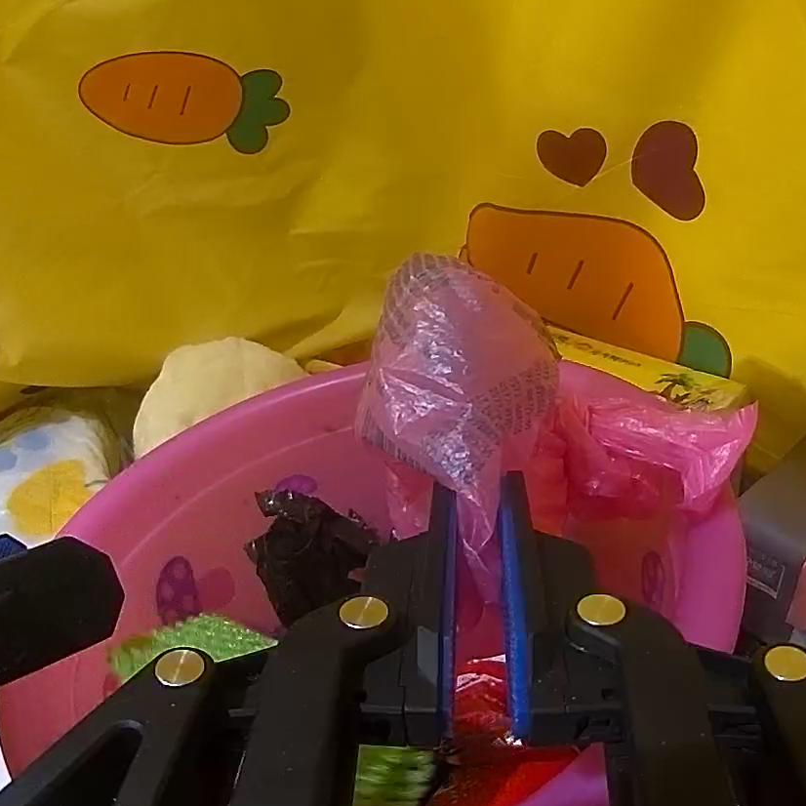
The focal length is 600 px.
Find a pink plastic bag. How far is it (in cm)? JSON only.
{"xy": [457, 376], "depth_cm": 11.8}
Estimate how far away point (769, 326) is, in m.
0.27
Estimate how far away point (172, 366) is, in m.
0.38
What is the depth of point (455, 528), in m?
0.10
